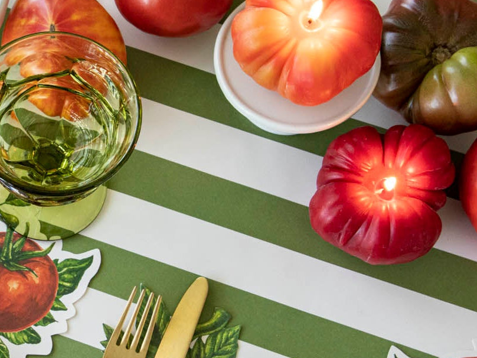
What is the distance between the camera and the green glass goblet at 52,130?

69.9cm

